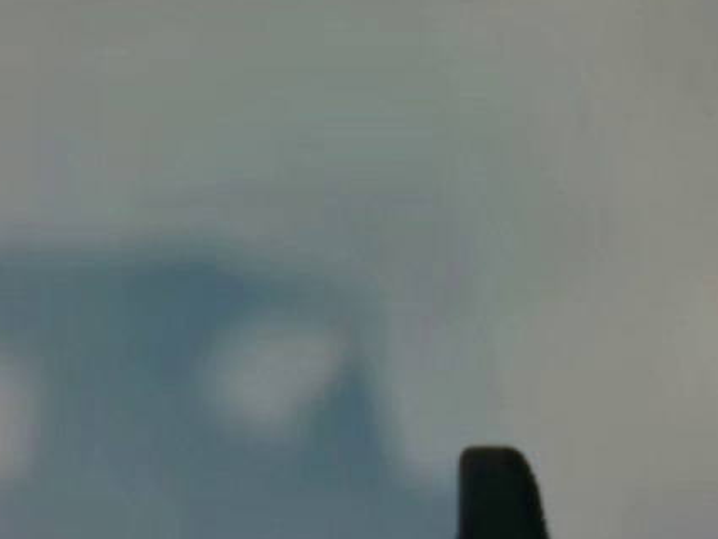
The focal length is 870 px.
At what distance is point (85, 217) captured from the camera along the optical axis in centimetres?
21.2

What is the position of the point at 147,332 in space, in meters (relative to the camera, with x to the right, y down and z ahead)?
(-0.050, 0.015, 0.206)

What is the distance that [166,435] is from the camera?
20.1 cm

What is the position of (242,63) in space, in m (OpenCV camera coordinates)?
(-0.030, -0.054, 0.223)

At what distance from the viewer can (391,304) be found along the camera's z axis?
0.210 m

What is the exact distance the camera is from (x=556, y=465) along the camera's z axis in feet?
0.670

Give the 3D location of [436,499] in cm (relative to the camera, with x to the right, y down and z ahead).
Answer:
(1.7, 5.2, 20.1)

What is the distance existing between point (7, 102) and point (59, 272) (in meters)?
0.048

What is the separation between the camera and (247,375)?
204 millimetres

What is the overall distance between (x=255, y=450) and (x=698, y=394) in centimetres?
10.4

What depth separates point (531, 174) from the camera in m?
0.219

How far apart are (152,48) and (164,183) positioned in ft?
0.124

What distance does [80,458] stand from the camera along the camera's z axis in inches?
7.82

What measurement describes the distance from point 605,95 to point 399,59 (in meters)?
0.054

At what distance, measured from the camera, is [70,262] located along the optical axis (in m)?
0.209

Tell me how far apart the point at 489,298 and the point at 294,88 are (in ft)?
0.237

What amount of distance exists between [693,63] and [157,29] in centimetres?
14.0

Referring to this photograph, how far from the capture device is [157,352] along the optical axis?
205 mm
